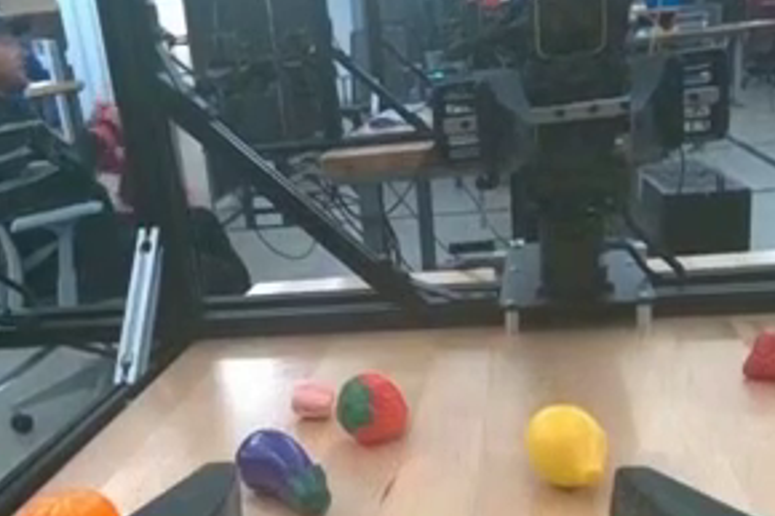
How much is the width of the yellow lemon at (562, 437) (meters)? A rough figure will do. 0.04 m
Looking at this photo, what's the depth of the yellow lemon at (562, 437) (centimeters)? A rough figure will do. 47 cm
